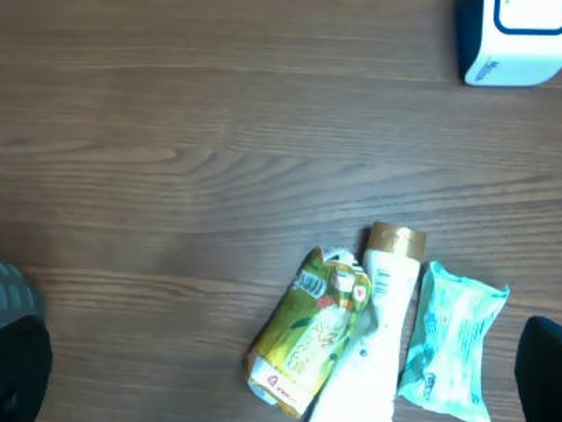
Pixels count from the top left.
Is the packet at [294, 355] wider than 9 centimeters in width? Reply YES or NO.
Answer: NO
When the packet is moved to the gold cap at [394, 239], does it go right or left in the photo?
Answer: Right
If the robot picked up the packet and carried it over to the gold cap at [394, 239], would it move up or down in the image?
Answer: Up
